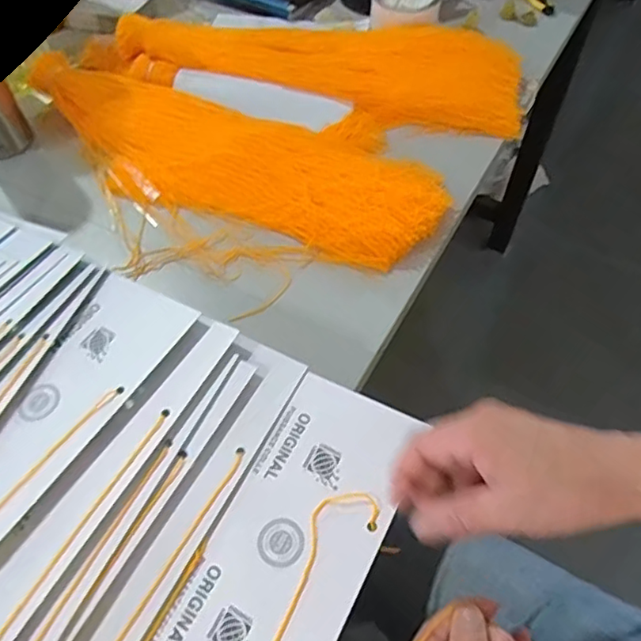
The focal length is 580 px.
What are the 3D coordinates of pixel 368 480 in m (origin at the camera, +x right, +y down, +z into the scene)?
(0.031, 0.103, 0.375)

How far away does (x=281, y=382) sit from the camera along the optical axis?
0.415 m

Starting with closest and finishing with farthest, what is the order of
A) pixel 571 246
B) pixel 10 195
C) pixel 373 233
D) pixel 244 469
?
pixel 244 469
pixel 373 233
pixel 10 195
pixel 571 246

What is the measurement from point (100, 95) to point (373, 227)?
34.6cm

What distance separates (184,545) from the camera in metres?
0.357

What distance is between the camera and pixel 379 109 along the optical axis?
65.8 cm

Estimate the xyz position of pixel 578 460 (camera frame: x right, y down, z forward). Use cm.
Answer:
(13.5, 7.3, 30.4)

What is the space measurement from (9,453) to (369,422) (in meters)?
0.234

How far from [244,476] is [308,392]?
0.072 m

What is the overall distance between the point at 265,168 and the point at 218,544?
0.364m

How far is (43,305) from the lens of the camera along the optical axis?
43.5 centimetres

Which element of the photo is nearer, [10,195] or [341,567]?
[341,567]

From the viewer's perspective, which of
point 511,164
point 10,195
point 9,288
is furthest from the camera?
point 511,164

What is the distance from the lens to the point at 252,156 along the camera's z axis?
58.8 cm

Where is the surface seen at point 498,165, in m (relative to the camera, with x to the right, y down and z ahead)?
(0.423, -0.367, 1.381)

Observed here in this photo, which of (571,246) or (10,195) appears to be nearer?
(10,195)

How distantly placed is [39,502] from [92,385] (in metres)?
0.080

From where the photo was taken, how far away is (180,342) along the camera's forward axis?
414 mm

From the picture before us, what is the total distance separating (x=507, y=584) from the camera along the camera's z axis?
50.3cm

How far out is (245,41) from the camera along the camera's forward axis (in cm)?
67.1

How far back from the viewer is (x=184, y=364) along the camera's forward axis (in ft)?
1.332

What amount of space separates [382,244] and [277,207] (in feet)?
0.366

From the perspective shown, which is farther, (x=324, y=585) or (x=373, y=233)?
(x=373, y=233)
